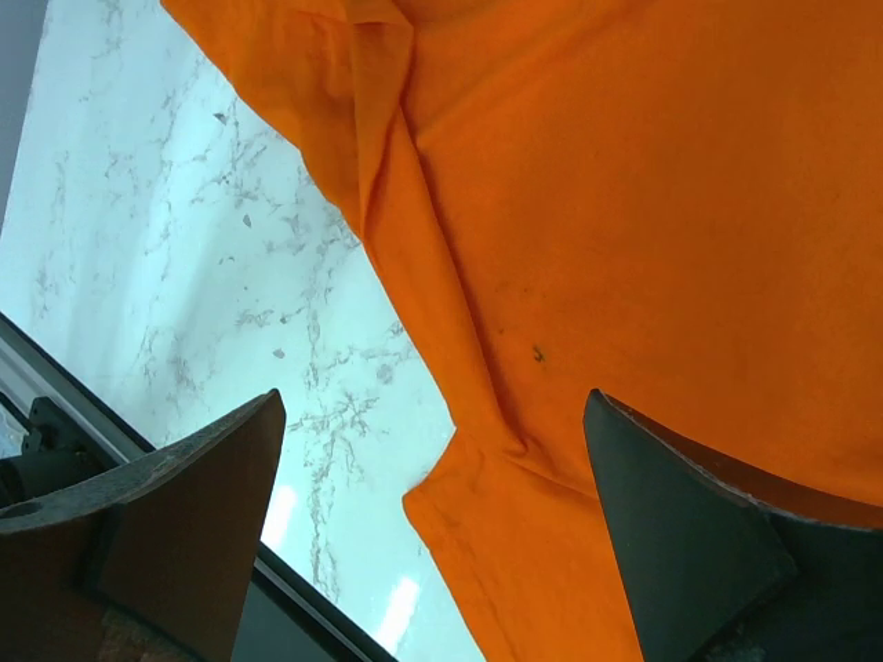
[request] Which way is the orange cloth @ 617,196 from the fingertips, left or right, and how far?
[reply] About 0.096 m right.
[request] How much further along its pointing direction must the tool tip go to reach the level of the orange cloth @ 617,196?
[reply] About 0.154 m.
